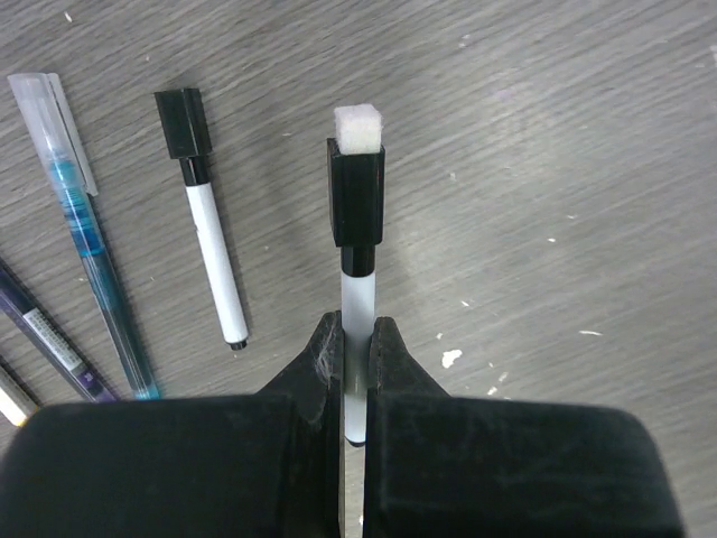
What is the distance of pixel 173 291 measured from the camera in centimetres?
18.5

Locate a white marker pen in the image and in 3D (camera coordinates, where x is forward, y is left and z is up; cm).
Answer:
(359, 293), at (11.5, 0.0, -0.6)

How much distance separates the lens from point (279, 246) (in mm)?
180

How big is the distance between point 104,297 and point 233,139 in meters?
0.083

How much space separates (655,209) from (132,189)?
0.211 m

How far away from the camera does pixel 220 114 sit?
0.161 meters

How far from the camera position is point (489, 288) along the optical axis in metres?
0.189

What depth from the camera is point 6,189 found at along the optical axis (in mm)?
168

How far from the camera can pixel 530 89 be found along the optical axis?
16.2cm

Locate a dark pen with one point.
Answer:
[50,336]

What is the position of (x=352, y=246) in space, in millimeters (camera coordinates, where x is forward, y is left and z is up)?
(104, 2, 6)

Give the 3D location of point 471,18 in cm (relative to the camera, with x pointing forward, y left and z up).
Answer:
(15.3, -3.9, 8.9)

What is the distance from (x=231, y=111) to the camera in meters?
0.161

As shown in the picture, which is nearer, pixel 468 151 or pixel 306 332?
pixel 468 151

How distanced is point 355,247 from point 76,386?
0.161m

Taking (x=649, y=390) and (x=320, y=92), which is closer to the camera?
(x=320, y=92)

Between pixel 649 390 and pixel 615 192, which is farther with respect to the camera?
pixel 649 390

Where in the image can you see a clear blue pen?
[87,230]

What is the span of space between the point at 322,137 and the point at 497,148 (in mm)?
68

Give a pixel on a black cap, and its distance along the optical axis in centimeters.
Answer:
(356, 193), 9.7 centimeters

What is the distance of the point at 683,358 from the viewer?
0.673ft
